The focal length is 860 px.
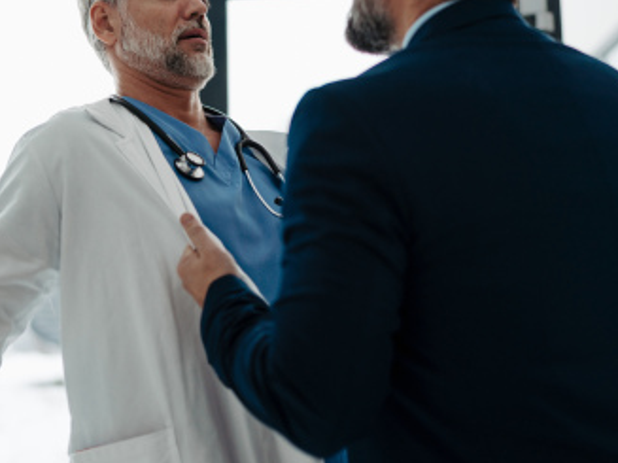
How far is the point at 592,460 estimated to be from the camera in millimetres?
815

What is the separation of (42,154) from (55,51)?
1.30m

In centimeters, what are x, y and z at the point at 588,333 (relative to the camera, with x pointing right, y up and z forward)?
(26, -9, 82)

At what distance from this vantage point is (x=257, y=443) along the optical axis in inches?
52.1

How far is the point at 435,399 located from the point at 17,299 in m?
0.75

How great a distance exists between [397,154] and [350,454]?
34 centimetres

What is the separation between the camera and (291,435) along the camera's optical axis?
0.85 metres

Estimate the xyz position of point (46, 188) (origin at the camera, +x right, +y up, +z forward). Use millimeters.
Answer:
(-420, 69, 1340)

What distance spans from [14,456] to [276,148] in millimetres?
1364

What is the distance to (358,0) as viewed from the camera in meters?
1.02

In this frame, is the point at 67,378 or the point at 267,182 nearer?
the point at 67,378

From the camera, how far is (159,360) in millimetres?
1264

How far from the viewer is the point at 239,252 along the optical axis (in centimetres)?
139

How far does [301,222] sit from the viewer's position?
2.70 ft

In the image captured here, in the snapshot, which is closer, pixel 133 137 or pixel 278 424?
pixel 278 424

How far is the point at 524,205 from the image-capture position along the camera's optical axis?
0.82m

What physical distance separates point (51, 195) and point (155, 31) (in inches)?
17.8

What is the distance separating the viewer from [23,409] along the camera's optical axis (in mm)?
2470

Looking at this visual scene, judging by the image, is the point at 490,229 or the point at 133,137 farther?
the point at 133,137

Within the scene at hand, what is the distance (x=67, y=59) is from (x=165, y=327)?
152cm

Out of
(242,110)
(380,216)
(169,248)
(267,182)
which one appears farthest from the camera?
(242,110)

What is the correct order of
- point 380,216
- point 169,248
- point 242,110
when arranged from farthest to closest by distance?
point 242,110 > point 169,248 > point 380,216

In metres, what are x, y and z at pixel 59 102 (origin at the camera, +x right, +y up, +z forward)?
(-0.76, 0.39, 2.53)
